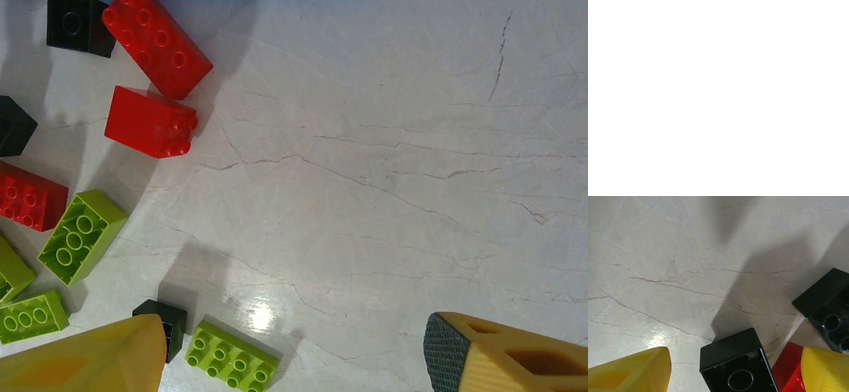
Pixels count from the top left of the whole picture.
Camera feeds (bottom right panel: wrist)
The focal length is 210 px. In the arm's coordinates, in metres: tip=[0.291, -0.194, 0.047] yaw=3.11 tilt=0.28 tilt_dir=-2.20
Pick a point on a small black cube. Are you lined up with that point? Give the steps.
Small black cube: pixel (736, 375)
Going straight down, the gripper lands at: (731, 345)
Gap right in the picture ≈ 0.001 m
Gap up in the picture ≈ -0.015 m
Picture right, in the arm's axes = (cos(yaw), sin(yaw)) = (cos(3.11), sin(3.11)) = (-1.000, 0.032)
Picture up, in the arm's axes = (-sin(yaw), cos(yaw)) = (-0.032, -1.000)
Move = gap right × picture right + gap up × picture up = 0.001 × (-1.000, 0.032) + (-0.015) × (-0.032, -1.000) = (-0.001, 0.015) m
Target = tip + move = (0.291, -0.194) + (-0.001, 0.015) = (0.290, -0.179) m
Distance to move = √((-0.001)² + 0.015²) = 0.015 m
Lined up (within 0.02 m)? 0.015 < 0.02, so yes
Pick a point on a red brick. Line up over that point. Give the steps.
Red brick: pixel (787, 386)
Going straight down, the gripper lands at: (731, 345)
Gap right in the picture ≈ 0.029 m
Gap up in the picture ≈ -0.027 m
Picture right, in the arm's axes = (cos(yaw), sin(yaw)) = (cos(3.11), sin(3.11)) = (-1.000, 0.032)
Picture up, in the arm's axes = (-sin(yaw), cos(yaw)) = (-0.032, -1.000)
Move = gap right × picture right + gap up × picture up = 0.029 × (-1.000, 0.032) + (-0.027) × (-0.032, -1.000) = (-0.028, 0.028) m
Target = tip + move = (0.291, -0.194) + (-0.028, 0.028) = (0.263, -0.166) m
Distance to move = √((-0.028)² + 0.028²) = 0.040 m
Already lined up (within 0.02 m)? 0.040 ≥ 0.02, so no
